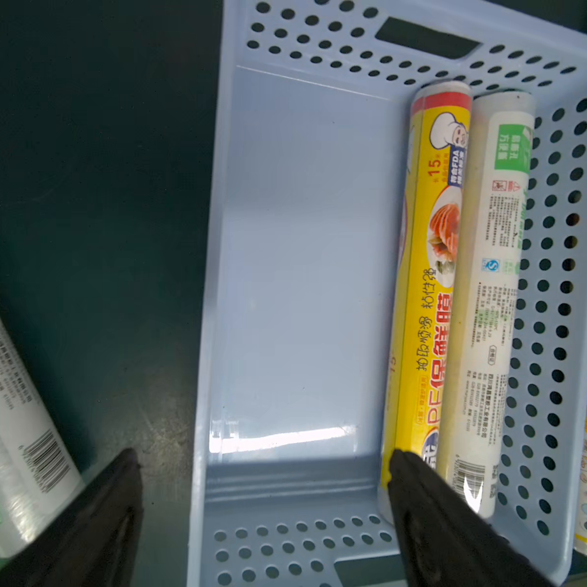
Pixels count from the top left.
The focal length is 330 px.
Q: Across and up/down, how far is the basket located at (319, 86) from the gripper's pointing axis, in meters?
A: 0.036 to the right; 0.103 up
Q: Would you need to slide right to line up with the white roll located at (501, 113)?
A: yes
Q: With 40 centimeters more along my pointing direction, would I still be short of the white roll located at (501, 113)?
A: no
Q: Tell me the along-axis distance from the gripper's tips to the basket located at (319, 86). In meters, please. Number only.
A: 0.221
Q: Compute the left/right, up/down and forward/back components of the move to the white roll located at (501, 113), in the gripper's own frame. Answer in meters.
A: 0.164 to the right; 0.087 up; 0.198 forward
